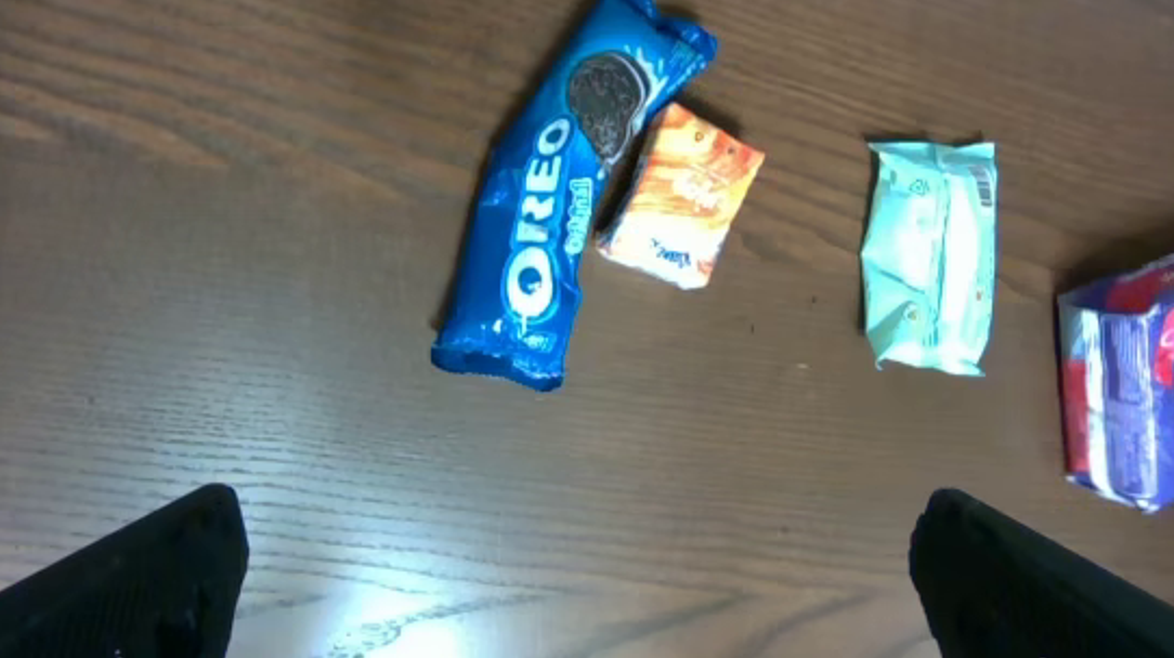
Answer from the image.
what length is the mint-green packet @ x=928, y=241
Around 4.7 inches.

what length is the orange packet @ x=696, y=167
Around 2.8 inches.

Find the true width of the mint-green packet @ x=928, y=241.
Around 2.7 inches.

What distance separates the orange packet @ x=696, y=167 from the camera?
Around 12.4 inches.

